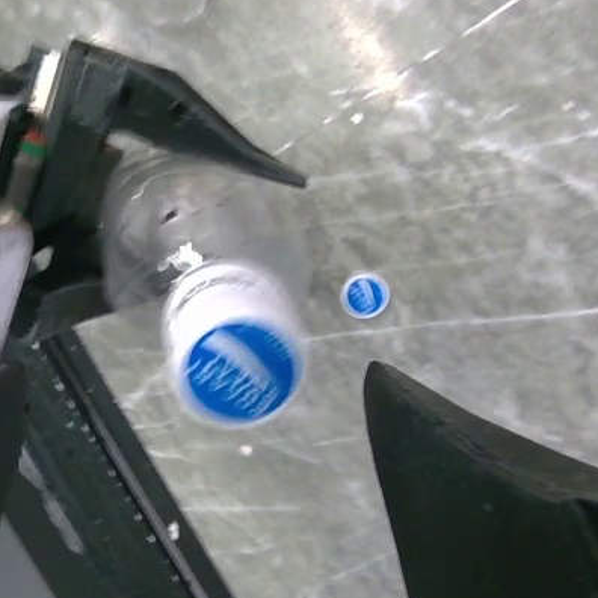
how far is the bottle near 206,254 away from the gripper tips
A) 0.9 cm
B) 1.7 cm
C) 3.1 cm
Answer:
C) 3.1 cm
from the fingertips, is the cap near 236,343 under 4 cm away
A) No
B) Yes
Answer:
B) Yes
